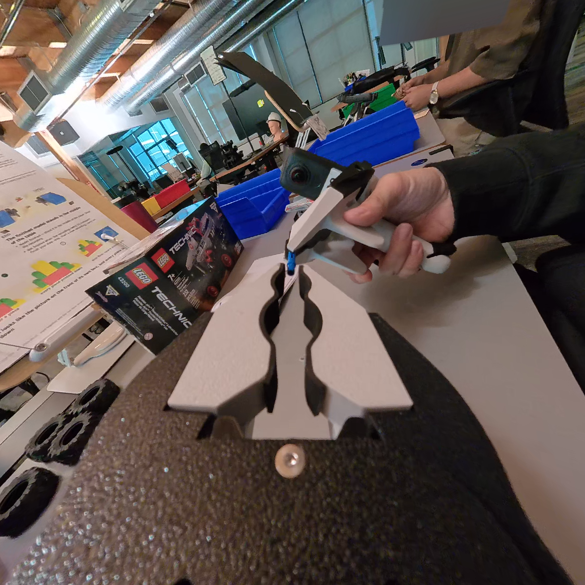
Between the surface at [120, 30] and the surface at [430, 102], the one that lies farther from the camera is the surface at [120, 30].
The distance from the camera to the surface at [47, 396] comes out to four hundred forty-seven millimetres.
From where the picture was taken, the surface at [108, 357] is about four hundred sixty-two millimetres away.
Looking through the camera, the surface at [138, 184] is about two thousand two hundred eight millimetres away.
